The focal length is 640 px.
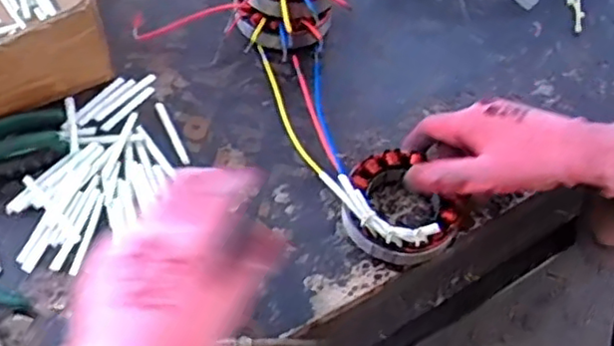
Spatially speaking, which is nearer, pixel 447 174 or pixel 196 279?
pixel 196 279

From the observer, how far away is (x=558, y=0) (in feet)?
2.101

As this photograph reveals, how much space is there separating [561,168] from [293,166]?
204 mm

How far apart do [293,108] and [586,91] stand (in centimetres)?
27.0

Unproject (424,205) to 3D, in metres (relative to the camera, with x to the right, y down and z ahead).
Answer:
(0.092, 0.026, 0.500)

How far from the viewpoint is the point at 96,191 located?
48.9 centimetres

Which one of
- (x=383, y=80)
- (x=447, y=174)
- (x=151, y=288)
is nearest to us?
(x=151, y=288)

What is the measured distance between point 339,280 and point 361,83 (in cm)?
18.8

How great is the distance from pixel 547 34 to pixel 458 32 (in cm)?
8.8

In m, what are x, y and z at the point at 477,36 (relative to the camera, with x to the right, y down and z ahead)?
(0.166, -0.133, 0.612)

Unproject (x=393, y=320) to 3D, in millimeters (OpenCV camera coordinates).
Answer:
(136, 231, 1016)

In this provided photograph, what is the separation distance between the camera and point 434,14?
2.066 ft

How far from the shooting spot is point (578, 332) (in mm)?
1037

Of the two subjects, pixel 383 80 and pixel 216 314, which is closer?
pixel 216 314

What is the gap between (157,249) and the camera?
33.1cm

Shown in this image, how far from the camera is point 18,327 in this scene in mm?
438

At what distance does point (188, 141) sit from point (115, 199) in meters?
0.075

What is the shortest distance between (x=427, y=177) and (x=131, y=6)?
328 millimetres

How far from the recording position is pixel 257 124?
53.6 cm

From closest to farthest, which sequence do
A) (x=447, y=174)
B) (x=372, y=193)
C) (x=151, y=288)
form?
(x=151, y=288), (x=447, y=174), (x=372, y=193)

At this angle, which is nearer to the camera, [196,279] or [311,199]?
[196,279]

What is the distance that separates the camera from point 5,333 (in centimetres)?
43.5

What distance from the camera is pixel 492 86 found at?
57.4 centimetres
